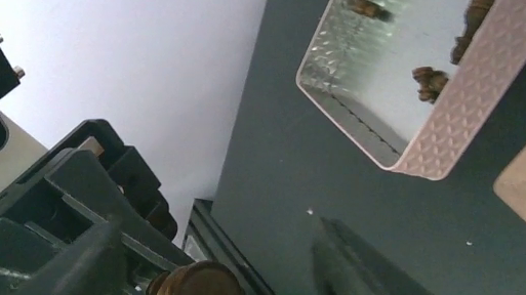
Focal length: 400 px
Work out how far left or right the dark brown chessman near (481, 3) is from the claw. Answer: 19.0 centimeters to the right
how far ahead of the gripper tips is the dark brown chessman near (481, 3) along its axis Answer: 21.9 centimeters
